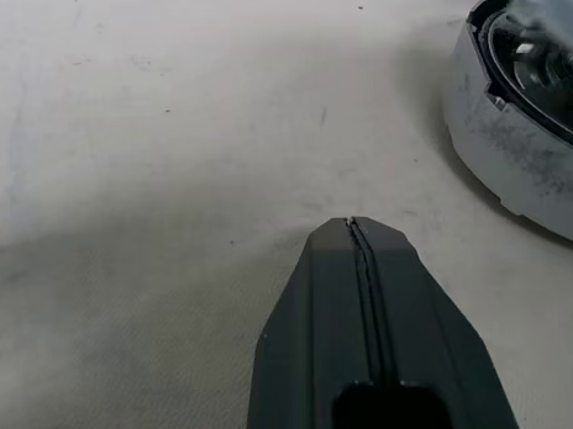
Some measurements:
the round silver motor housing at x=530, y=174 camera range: 10.1 centimetres.
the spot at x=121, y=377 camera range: 8.6 centimetres.
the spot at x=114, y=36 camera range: 14.2 centimetres.
